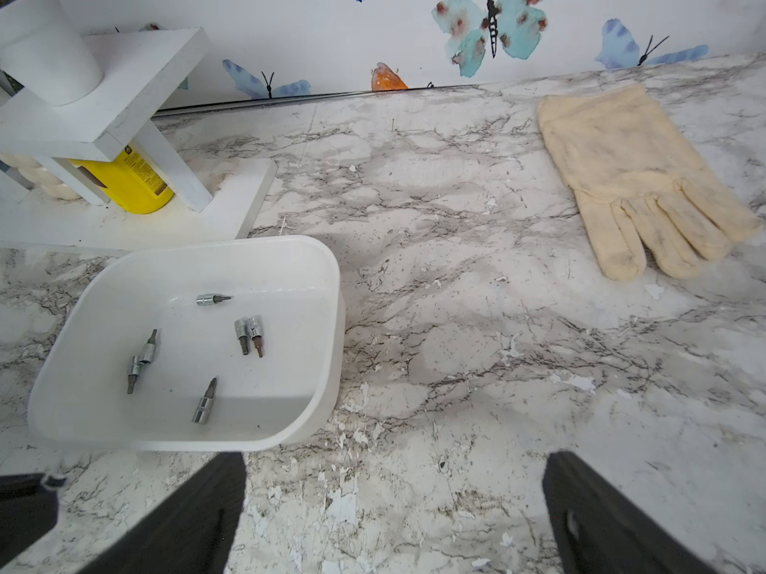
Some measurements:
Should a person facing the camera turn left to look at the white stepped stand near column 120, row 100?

no

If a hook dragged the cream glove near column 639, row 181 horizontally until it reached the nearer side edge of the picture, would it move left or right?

right

